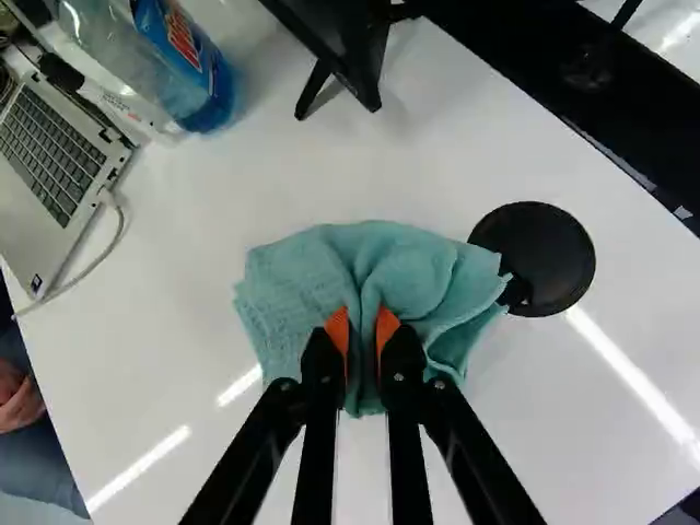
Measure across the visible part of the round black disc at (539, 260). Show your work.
Actual size ≈ 8.7 cm
Edge pixels: (510, 203), (564, 308)
Apparent size = √((564 − 510)² + (308 − 203)²) = 118 px
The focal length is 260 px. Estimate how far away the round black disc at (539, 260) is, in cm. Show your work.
Depth = focal length × actual size / apparent size = 260 × 8.7 / 118 = 19.2 cm
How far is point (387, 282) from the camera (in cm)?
15.6
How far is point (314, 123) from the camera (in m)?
0.255
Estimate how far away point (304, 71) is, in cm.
26.6
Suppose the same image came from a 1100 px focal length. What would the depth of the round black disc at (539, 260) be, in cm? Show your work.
Depth = focal length × actual size / apparent size = 1100 × 8.7 / 118 = 81.1 cm
